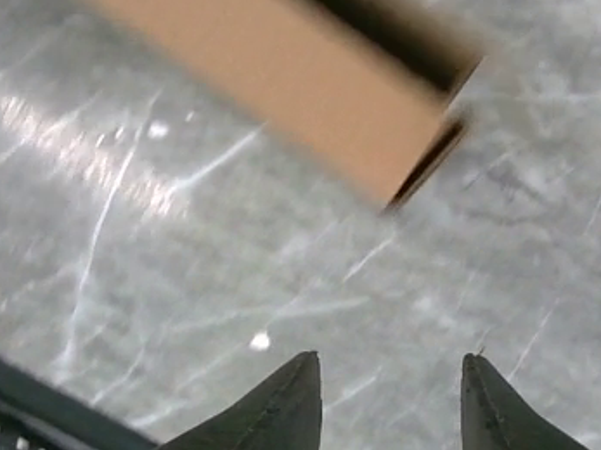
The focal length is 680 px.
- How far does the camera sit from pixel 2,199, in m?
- 0.332 m
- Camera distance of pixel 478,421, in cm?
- 10.4 cm
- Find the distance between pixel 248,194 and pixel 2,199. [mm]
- 110 mm
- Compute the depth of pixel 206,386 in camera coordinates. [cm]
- 33.7 cm
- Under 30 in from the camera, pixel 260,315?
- Yes
